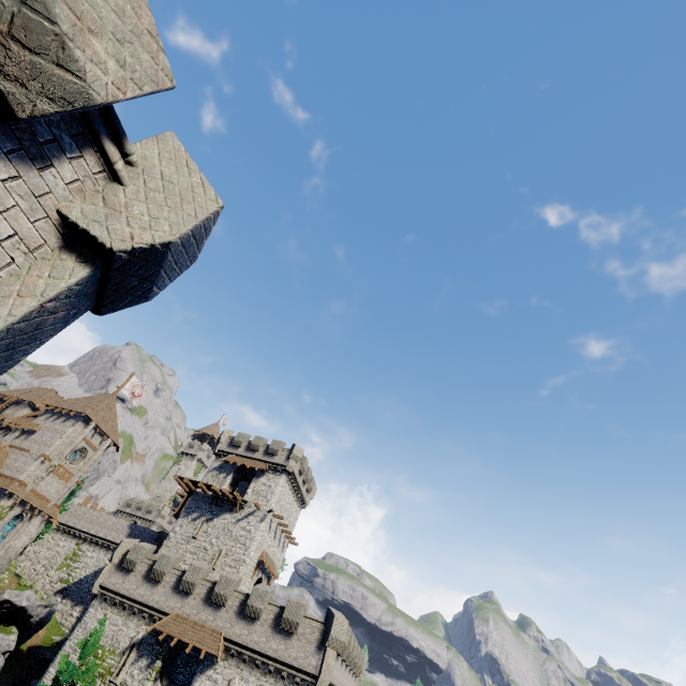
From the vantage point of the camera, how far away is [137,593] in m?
27.8

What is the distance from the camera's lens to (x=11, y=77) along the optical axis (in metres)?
2.71

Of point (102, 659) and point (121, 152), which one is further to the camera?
point (102, 659)

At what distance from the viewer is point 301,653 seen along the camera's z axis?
78.5 ft

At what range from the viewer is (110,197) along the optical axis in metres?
3.79

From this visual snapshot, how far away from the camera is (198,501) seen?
39.2 meters

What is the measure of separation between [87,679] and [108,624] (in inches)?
198

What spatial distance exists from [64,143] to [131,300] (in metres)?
1.85

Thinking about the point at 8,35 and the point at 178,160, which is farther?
the point at 178,160

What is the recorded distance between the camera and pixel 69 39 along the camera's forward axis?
2.88 metres

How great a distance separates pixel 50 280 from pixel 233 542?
129 ft

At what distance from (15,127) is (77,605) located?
184ft

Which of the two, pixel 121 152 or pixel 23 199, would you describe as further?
pixel 121 152

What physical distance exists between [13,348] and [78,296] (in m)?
0.76

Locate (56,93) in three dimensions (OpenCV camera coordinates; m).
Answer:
(-2.45, -2.13, 2.94)

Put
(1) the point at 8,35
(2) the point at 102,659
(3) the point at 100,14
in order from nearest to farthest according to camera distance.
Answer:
(1) the point at 8,35
(3) the point at 100,14
(2) the point at 102,659

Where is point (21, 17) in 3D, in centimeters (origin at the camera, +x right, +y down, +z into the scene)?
(-248, -251, 265)

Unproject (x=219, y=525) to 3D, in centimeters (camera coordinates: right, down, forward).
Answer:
(-1329, 1961, 3681)

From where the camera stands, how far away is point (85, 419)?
3938 cm

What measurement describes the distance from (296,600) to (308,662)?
3.60m

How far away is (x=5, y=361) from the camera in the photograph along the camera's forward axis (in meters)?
3.30

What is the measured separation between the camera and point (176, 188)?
4418mm

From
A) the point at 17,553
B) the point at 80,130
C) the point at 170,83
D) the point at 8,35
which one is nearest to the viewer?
the point at 8,35
